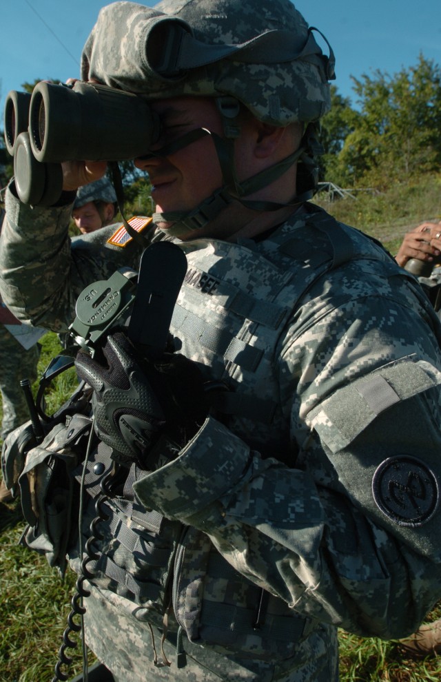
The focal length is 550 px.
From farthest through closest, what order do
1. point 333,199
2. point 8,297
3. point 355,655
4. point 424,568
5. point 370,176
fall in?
1. point 370,176
2. point 333,199
3. point 355,655
4. point 8,297
5. point 424,568

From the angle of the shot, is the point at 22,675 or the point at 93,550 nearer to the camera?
the point at 93,550

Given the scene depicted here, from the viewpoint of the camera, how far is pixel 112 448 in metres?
1.38

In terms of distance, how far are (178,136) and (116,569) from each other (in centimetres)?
119

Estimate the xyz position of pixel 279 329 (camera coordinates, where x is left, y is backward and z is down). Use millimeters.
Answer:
(-151, -1414, -29)

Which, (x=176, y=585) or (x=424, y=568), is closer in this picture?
(x=424, y=568)

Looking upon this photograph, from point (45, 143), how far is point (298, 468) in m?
1.01

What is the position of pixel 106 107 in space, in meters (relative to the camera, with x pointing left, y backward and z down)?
(0.29, -1.41, -0.59)

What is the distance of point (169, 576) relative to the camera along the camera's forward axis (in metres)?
1.43

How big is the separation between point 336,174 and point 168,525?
140ft

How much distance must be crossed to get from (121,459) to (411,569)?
711 millimetres

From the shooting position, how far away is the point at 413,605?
1.21 meters

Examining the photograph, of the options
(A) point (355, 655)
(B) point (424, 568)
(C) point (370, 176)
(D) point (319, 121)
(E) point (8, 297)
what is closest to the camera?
(B) point (424, 568)

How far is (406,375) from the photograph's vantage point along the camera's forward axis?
118cm

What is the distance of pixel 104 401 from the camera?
1.31 meters

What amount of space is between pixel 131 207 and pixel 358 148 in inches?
1023

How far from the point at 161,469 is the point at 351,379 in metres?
0.47

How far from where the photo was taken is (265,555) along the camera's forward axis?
122cm

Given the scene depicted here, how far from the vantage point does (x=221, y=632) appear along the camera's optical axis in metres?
1.37

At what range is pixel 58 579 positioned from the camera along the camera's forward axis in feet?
10.9

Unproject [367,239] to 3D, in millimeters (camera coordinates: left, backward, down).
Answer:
(-416, -1565, -288)

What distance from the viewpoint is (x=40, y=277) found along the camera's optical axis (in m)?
2.04

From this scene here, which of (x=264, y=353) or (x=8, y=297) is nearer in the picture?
(x=264, y=353)
